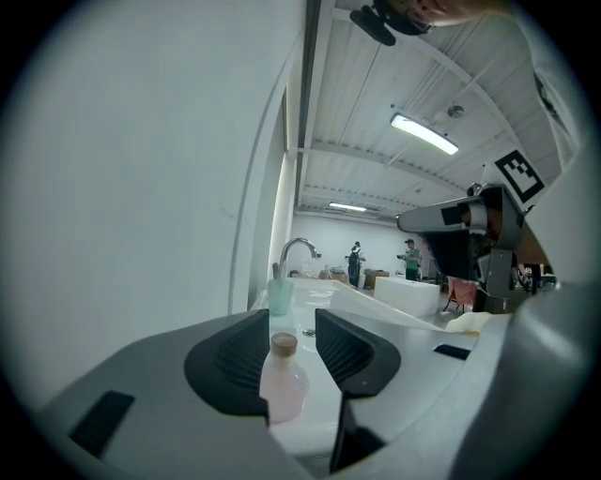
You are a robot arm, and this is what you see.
**Question:** Please tell me the depth of point column 327, row 234 as seen from the camera.
**Answer:** 4.92 metres

**Question:** What's the distance from my viewpoint to point column 358, row 175?
**Answer:** 3.06 metres

**Question:** At what distance from the camera does the faucet appear?
**Answer:** 0.55 metres

